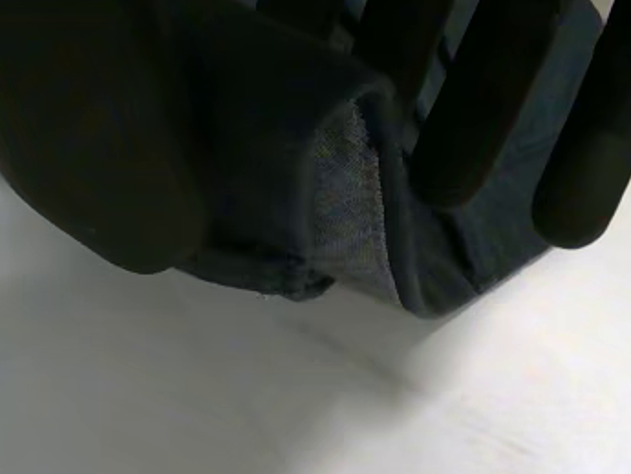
Prompt: depth of point column 22, row 238
Measure in cm.
Response: The depth is 14.1 cm.

Prompt: Depth of point column 540, row 443 from the viewer? Measure in cm.
Response: Close to 19.5 cm.

Prompt: So how far away from us is point column 211, row 405 in this picture? Measure in cm.
Response: Depth: 14.1 cm.

Prompt: Is point column 52, row 401 less than 8 cm away from where the picture was taken? (Y/N)
Response: N

